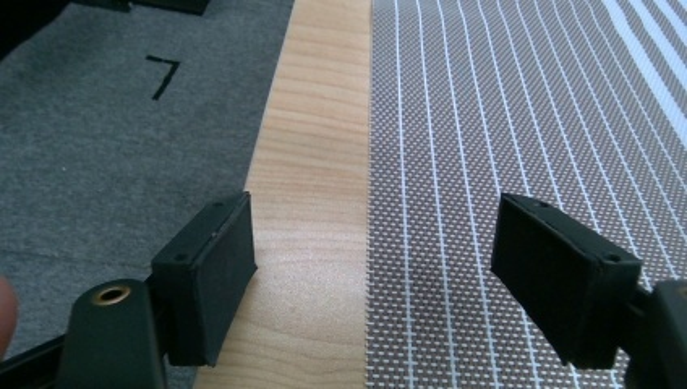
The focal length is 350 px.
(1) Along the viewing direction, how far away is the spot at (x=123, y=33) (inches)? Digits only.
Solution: 41.9
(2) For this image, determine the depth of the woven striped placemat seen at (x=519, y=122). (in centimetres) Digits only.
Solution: 15.7
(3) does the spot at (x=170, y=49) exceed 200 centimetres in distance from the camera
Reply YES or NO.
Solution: NO
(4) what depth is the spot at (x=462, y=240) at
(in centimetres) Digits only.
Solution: 12.2
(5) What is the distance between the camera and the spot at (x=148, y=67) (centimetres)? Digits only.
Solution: 100.9
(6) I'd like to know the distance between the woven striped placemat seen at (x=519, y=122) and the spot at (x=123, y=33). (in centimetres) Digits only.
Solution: 126.4
